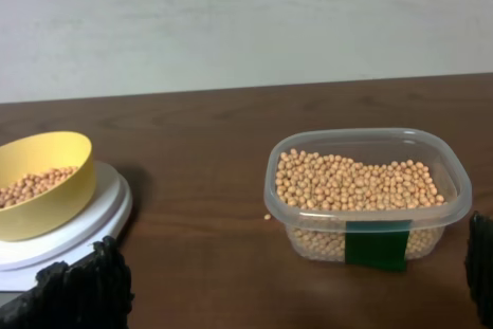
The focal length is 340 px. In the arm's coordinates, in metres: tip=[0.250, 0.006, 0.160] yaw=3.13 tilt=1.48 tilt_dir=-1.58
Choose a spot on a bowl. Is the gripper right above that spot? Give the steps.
Bowl: at (60, 148)
Going straight down, the gripper lands: below the picture
Error right in the picture ≈ -0.243 m
Error up in the picture ≈ 0.238 m
Picture right, in the arm's axes = (cos(yaw), sin(yaw)) = (cos(3.13), sin(3.13)) = (-1.000, 0.012)
Picture up, in the arm's axes = (-sin(yaw), cos(yaw)) = (-0.012, -1.000)
Move = error right × picture right + error up × picture up = -0.243 × (-1.000, 0.012) + 0.238 × (-0.012, -1.000) = (0.240, -0.241) m
Target = tip + move = (0.250, 0.006) + (0.240, -0.241) = (0.490, -0.235) m
Length of the move = √(0.240² + (-0.241)²) = 0.340 m
Lined up (within 0.02 m)? 0.340 ≥ 0.02, so no
